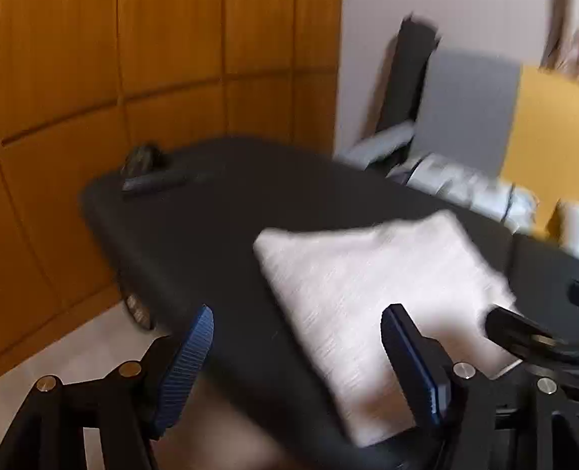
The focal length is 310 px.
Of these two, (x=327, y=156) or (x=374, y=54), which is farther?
(x=374, y=54)

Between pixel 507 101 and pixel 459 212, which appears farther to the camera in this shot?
pixel 507 101

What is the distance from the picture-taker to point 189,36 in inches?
31.91

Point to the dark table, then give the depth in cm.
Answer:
[222,214], 52.6 cm

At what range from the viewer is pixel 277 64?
1.132 m

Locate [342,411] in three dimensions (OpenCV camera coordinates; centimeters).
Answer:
(4.4, 15.1, 23.0)

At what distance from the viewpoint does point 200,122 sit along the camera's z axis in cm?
100.4

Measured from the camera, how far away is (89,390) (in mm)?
66

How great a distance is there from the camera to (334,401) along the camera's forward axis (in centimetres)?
24.9

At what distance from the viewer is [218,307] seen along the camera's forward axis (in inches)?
13.86

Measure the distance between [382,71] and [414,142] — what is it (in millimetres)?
473

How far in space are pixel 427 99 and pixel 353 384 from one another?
3.616 ft

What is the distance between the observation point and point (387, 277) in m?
0.314

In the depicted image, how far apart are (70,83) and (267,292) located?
77.9 centimetres

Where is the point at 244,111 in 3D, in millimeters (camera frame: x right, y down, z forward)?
(-175, -476, 1130)

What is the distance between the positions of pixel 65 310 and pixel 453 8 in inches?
76.29

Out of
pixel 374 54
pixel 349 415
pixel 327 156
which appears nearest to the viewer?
pixel 349 415

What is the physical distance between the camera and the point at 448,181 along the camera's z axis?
82.2 cm

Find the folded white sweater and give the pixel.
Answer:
(383, 300)
